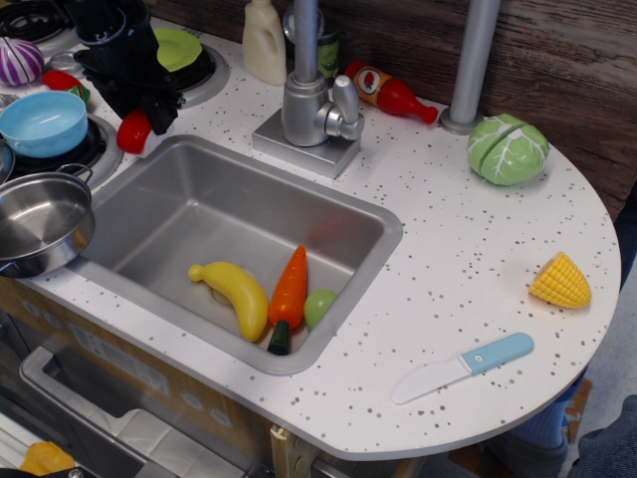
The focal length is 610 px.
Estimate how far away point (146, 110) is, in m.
0.521
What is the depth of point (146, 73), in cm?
50.1
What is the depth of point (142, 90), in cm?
51.7
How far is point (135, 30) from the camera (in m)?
0.485
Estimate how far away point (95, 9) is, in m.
0.443
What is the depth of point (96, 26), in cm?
45.5
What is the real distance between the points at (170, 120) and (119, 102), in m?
0.047
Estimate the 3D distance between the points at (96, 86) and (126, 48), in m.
0.062
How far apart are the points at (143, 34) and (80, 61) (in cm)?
6.6
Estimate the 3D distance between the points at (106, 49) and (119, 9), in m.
0.033
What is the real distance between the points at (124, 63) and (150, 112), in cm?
4.9
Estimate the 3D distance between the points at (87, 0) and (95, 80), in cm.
9.8
